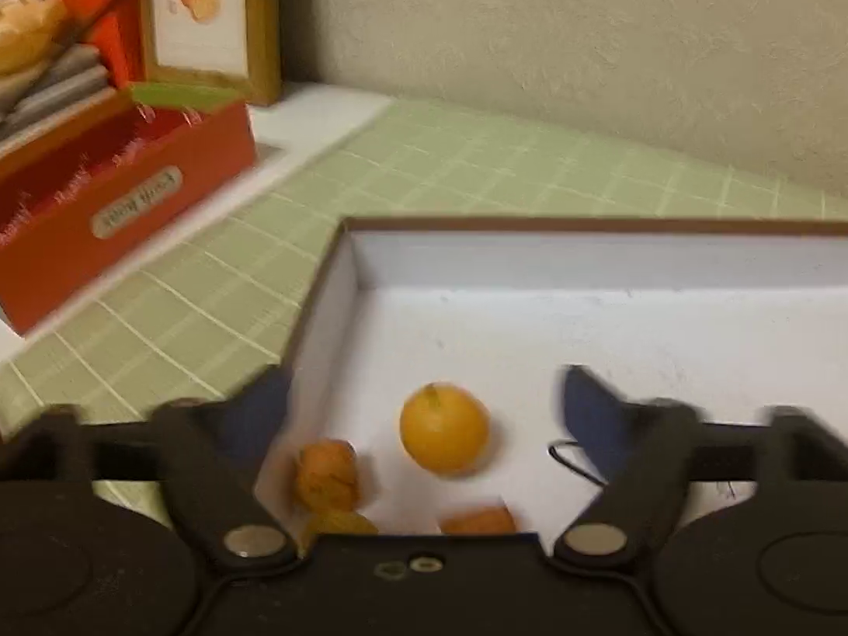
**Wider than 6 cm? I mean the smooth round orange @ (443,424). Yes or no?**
No

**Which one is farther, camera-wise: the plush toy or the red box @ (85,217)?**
That would be the plush toy.

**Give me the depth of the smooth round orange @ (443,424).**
20 cm or so.

